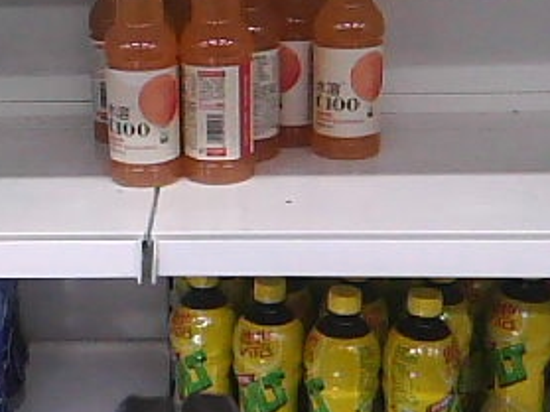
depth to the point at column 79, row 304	1.155 metres
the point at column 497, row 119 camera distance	1.041 metres
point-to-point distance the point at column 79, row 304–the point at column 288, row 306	0.362 metres
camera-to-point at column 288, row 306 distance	0.892 metres
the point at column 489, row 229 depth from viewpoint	0.765 metres
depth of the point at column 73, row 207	0.800 metres
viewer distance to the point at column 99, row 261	0.747 metres
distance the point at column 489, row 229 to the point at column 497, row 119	0.303 metres
